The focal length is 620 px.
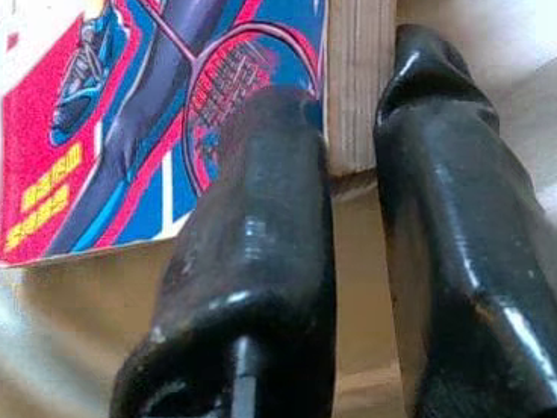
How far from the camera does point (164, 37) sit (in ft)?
0.475

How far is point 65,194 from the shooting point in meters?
0.173

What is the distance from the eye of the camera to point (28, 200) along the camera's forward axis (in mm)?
186

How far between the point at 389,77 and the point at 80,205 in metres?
0.104

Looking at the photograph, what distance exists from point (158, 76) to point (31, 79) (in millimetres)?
65

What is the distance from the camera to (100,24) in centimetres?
16.7

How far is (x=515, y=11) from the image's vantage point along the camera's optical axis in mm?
97

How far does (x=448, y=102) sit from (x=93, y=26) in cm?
11.9

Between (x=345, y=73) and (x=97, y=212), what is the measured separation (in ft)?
0.301

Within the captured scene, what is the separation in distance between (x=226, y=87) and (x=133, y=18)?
48mm

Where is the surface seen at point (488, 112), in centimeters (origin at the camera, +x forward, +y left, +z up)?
(8.8, -3.2, 1.5)

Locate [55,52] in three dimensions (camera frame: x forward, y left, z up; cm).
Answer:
(18.2, 6.6, 4.7)

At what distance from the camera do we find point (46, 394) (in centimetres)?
18.9

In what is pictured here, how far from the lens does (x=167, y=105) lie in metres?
0.143

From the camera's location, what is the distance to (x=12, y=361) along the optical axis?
191mm

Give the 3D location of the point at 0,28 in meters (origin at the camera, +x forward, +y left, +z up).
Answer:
(0.207, 0.093, 0.061)

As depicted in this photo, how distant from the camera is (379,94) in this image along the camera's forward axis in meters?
0.092
